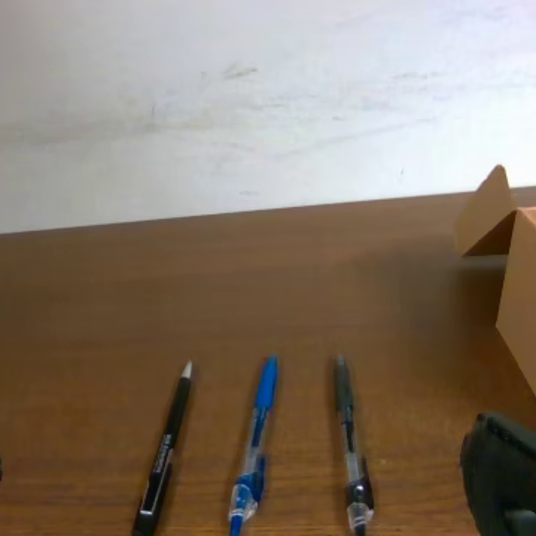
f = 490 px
**Question:** If a sheet were pulled sideways across the picture so it covered the blue pen at x=247, y=489 before the glossy black plastic marker at x=158, y=478, which side would it come from, left or right?
**Answer:** right

**Question:** From the wrist camera's view, if the gripper slides right, is it moving away from or toward the glossy black plastic marker at x=158, y=478?
**Answer:** away from

